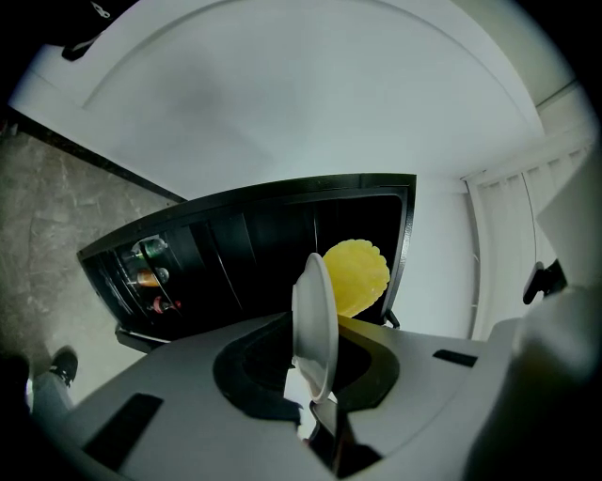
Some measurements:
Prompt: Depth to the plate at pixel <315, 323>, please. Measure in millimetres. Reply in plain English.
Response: The plate at pixel <315, 323> sits about 79 mm away.

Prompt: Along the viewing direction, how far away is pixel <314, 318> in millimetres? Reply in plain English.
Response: It's 81 mm away.

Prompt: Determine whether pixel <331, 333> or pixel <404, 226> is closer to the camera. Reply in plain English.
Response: Pixel <331, 333>, it seems.

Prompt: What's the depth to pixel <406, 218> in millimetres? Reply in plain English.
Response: 219 mm from the camera.

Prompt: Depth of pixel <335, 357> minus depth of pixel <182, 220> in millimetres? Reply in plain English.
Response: Estimated -109 mm.

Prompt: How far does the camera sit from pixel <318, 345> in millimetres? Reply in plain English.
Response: The depth is 74 mm.

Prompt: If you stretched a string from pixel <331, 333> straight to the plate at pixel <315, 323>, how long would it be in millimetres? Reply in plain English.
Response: Close to 13 mm.

